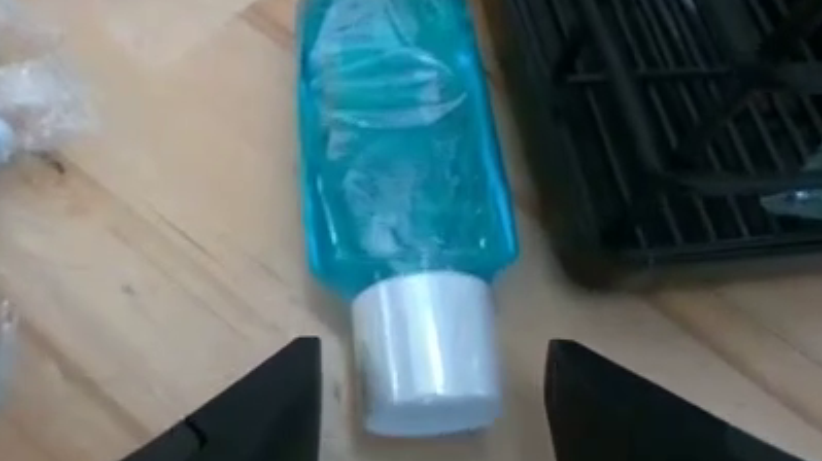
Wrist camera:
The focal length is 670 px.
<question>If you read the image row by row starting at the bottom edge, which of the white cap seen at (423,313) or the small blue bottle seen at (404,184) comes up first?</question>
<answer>The white cap.</answer>
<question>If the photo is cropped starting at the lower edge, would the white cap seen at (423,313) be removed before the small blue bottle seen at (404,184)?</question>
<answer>Yes.</answer>
